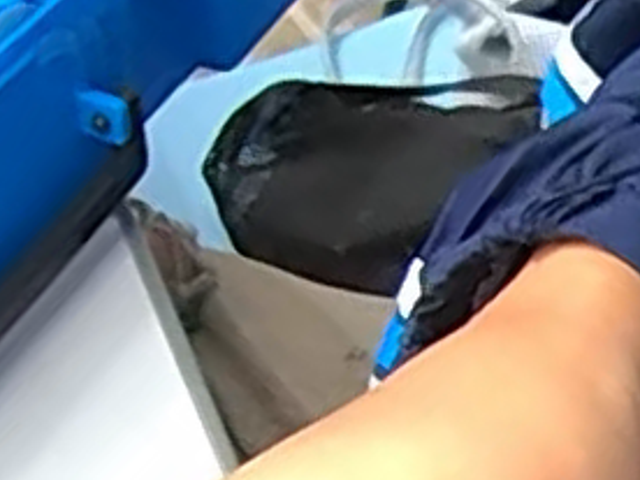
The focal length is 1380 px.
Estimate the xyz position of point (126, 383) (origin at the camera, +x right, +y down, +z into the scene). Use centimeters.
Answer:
(-4.5, 3.4, 32.1)

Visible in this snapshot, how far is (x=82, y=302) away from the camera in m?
0.34

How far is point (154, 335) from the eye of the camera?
33.1 centimetres

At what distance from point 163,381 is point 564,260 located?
110mm

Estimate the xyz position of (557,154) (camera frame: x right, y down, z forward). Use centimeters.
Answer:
(4.9, -1.7, 29.0)

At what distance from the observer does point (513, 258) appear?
268 mm

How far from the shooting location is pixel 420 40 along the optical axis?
90.7 cm

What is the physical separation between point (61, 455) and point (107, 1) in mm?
110

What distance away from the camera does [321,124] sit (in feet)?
2.35

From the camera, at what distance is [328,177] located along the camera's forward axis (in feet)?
2.25

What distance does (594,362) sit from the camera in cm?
21.5

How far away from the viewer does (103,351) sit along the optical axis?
326mm

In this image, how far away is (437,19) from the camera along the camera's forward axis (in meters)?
0.91

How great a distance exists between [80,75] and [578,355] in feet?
0.53

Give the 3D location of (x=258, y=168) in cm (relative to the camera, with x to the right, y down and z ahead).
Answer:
(-3.2, -3.7, 72.7)

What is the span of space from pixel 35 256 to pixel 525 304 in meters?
0.13
